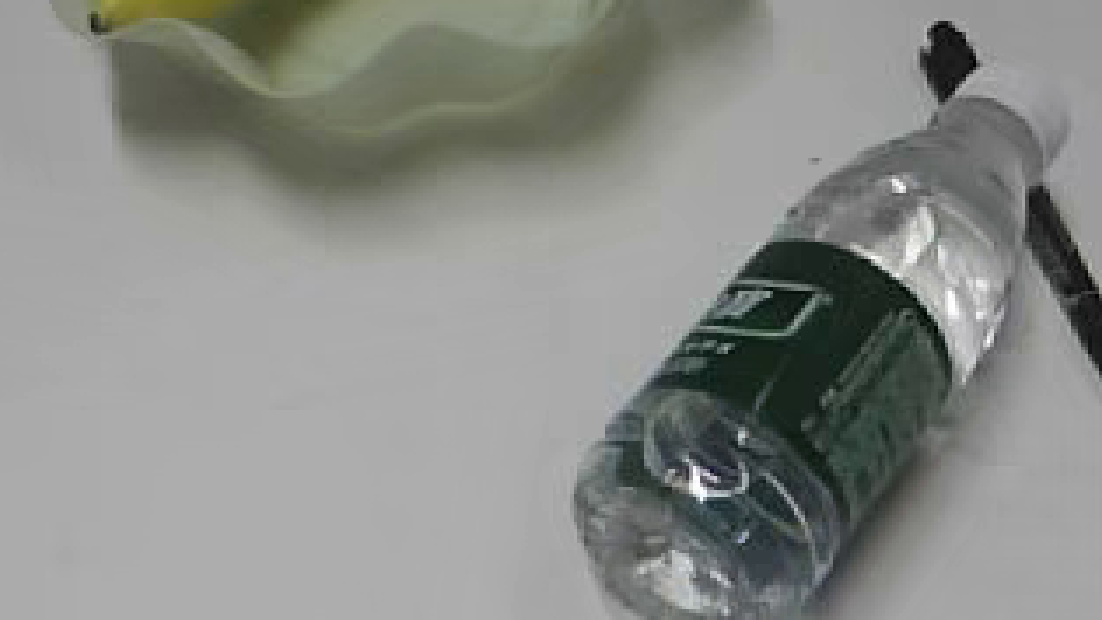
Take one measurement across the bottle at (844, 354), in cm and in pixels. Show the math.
True span: about 5.9 cm
Edges: (731, 279), (947, 422)
Span in pixels = sqrt((947 - 731)^2 + (422 - 279)^2) = 259 px
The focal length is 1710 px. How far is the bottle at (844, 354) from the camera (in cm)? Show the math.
Depth = focal length * true span / span in pixels = 1710 * 5.9 / 259 = 39.0 cm
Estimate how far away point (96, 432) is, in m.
0.450
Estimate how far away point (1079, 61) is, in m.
0.505
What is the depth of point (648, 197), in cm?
48.6
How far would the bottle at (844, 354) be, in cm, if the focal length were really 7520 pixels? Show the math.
Depth = focal length * true span / span in pixels = 7520 * 5.9 / 259 = 171.3 cm
